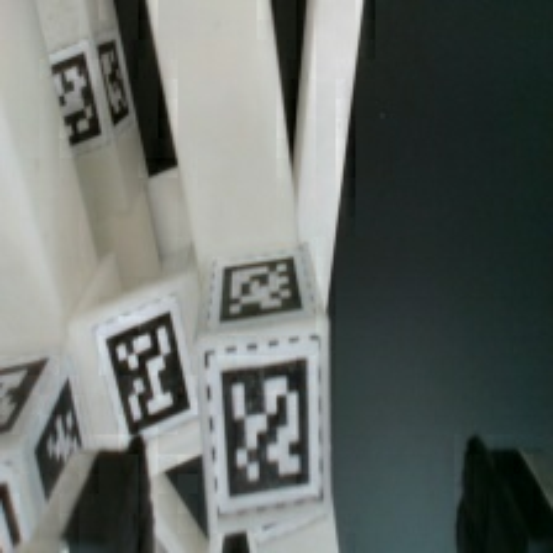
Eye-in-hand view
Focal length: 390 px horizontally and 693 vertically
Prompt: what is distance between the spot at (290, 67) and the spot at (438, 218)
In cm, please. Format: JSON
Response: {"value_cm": 9.5}

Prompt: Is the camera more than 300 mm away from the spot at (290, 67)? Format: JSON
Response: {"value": false}

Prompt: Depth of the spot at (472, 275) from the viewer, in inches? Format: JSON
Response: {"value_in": 8.9}

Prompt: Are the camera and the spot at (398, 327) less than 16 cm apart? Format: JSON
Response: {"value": false}

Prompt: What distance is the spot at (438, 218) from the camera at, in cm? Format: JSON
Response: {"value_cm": 21.7}

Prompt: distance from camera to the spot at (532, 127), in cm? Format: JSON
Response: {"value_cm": 21.0}

